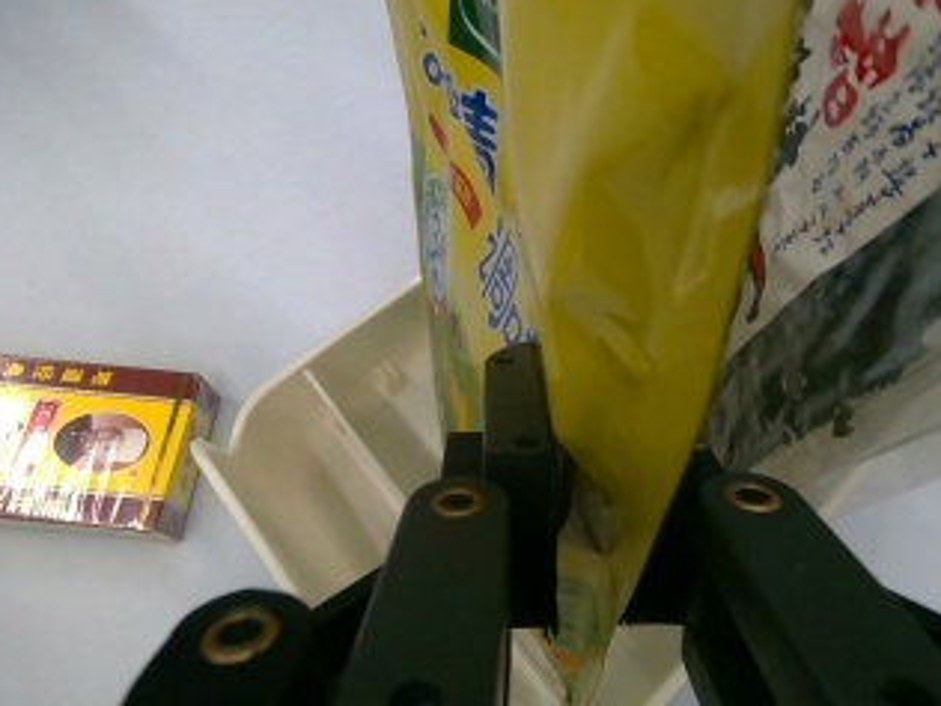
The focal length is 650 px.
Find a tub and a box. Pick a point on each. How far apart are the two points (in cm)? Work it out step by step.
Tub: pixel (326, 439), depth ≈ 24.3 cm
Box: pixel (25, 439), depth ≈ 22.9 cm
Gap in the image plane ≈ 10.4 cm
Depth gap = 24.3 − 22.9 = 1.4 cm
Distance = √(gap in the image plane² + depth gap²) = √(10.4² + 1.4²) = 10.5 cm
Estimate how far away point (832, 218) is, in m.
0.138
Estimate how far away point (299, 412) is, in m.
0.225
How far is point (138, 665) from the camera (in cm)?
22.3
